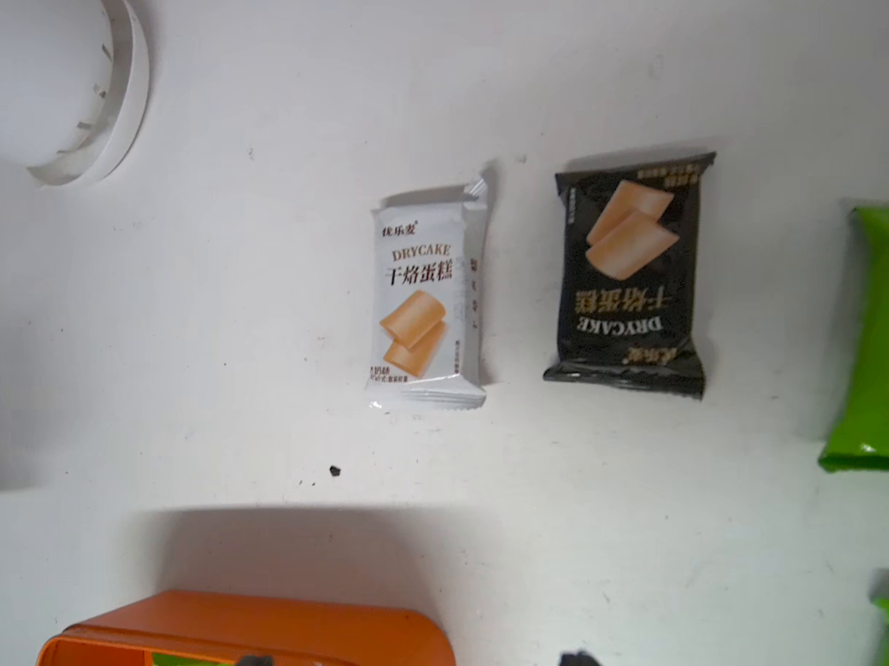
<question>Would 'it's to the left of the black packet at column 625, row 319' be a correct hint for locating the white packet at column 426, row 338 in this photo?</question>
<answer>yes</answer>
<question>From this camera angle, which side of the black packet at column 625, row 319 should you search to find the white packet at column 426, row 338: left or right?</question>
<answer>left</answer>
